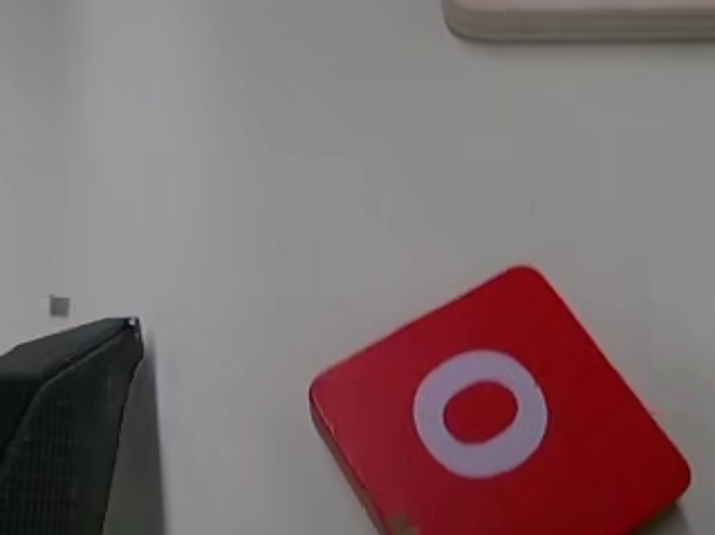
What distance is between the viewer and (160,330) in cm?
10.9

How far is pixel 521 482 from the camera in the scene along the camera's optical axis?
0.093 meters

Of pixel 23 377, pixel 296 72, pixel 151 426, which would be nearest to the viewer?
pixel 23 377

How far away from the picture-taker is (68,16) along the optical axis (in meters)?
0.134

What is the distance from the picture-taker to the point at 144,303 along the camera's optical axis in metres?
0.111

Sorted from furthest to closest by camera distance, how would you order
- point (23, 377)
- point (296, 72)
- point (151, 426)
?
point (296, 72)
point (151, 426)
point (23, 377)

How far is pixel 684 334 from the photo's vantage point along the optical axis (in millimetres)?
108

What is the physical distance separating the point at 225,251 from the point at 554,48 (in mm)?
58

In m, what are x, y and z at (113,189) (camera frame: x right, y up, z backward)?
(-0.033, 0.011, -0.119)

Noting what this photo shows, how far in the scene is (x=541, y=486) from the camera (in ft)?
0.304

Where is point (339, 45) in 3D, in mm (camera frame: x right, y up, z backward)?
(-3, 33, -131)

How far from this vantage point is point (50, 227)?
11.6 centimetres

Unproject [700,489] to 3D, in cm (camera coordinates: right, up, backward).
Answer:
(3.9, -2.5, -10.0)

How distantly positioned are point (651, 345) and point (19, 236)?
82 millimetres

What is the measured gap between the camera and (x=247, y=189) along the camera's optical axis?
11.9 centimetres

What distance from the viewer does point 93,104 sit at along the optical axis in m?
0.126

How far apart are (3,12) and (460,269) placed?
0.081m

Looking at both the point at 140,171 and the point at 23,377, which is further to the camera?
the point at 140,171

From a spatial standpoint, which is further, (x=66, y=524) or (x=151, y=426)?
(x=151, y=426)

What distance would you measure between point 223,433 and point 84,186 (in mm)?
41

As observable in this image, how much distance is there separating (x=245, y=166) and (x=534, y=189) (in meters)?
0.039

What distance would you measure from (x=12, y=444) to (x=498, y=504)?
0.161ft

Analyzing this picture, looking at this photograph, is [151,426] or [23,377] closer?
[23,377]
